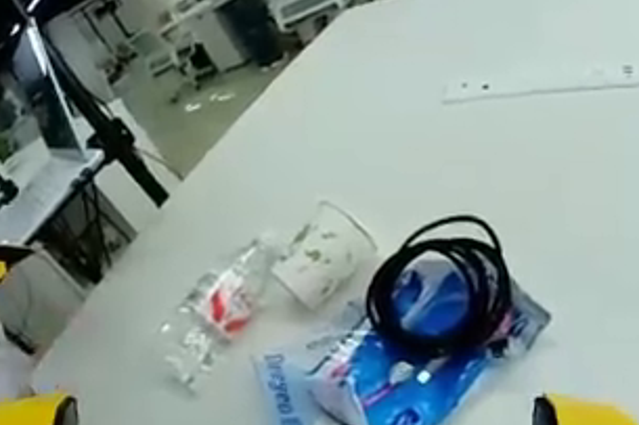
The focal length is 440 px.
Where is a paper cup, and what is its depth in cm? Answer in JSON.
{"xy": [329, 248], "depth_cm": 37.2}
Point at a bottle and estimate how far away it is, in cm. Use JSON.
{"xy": [223, 300], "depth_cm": 40.2}
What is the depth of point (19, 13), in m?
0.61
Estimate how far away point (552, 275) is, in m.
0.29
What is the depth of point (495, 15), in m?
0.70
